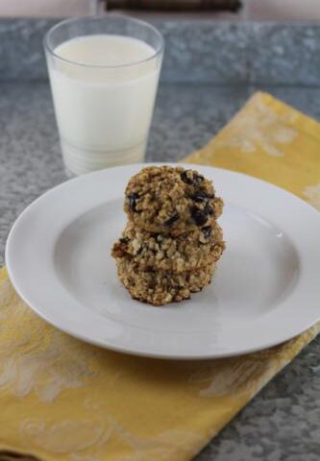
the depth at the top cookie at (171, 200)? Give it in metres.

0.712 metres.

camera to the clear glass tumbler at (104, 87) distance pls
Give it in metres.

0.857 metres.

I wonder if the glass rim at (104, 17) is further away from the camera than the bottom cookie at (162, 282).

Yes.

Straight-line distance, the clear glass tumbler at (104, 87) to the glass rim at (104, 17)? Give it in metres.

0.084 metres.

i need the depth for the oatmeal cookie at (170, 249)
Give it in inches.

28.4 inches.

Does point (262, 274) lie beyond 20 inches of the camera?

Yes.

